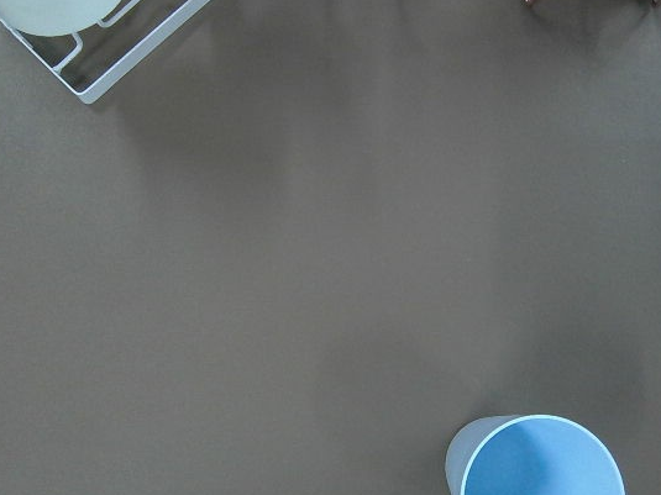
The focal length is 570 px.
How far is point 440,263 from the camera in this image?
360mm

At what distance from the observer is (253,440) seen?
0.34m

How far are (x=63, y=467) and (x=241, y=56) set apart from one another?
0.908 feet

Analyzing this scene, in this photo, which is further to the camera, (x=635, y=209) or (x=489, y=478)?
(x=635, y=209)

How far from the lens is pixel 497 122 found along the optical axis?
1.242ft

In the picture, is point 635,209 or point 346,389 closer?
point 346,389

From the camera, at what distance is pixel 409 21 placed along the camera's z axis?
1.283ft

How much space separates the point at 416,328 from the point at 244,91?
19.0 centimetres

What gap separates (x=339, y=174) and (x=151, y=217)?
12.1 cm

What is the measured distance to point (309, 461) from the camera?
0.34 m

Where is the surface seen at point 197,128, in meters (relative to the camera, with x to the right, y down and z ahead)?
(-0.086, -0.077, 0.374)

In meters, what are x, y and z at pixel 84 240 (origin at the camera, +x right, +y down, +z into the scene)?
(-0.152, -0.005, 0.360)

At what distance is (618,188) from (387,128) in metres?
0.16

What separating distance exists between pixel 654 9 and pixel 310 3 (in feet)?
0.78

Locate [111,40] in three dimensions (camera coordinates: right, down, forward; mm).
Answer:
(-143, -136, 381)

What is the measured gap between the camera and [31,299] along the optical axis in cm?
35.2

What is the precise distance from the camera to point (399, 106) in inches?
14.94

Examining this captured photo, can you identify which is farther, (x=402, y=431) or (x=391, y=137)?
(x=391, y=137)

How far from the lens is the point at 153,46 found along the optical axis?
382 mm

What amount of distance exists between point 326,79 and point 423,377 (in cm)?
20.2

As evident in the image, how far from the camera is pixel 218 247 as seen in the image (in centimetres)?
36.0
